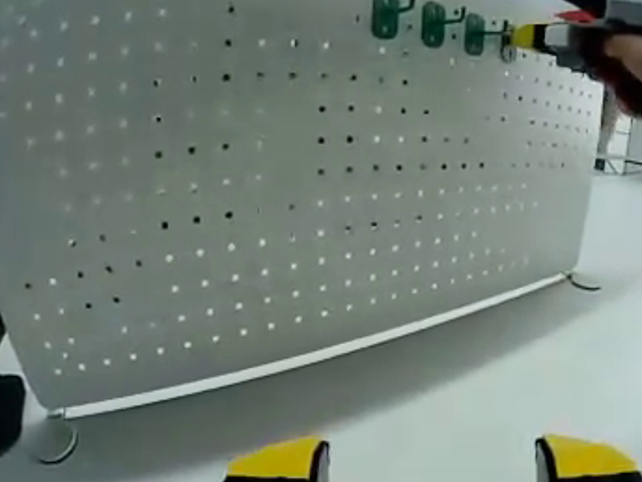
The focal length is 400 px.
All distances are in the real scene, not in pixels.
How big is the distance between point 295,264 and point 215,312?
0.263ft

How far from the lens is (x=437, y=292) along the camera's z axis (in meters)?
0.413

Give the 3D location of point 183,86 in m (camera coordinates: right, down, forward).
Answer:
(-0.104, -0.108, 0.258)

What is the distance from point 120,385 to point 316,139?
0.268 metres

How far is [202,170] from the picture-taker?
0.284 metres

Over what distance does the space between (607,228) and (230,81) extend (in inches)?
34.92

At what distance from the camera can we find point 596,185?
127.1 centimetres

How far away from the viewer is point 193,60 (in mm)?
255

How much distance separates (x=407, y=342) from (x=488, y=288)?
0.439ft

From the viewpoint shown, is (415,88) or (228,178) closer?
(228,178)

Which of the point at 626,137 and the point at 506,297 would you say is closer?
the point at 506,297

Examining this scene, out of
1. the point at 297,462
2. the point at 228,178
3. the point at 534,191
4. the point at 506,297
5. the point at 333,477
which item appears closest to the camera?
the point at 297,462

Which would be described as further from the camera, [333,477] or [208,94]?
[208,94]

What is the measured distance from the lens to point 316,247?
1.118 feet

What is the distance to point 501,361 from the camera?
35.0 cm

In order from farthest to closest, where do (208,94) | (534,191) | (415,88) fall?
(534,191), (415,88), (208,94)

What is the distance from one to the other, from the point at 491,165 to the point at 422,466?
30.6 centimetres

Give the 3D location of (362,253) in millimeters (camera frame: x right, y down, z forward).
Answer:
(38, 11, 360)

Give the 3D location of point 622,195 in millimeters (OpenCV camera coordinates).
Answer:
(1091, -187, 1142)

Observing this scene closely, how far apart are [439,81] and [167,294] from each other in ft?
0.977

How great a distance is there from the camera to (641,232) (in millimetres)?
727

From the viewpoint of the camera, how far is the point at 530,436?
25.0 cm

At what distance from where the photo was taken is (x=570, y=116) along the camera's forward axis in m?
0.416
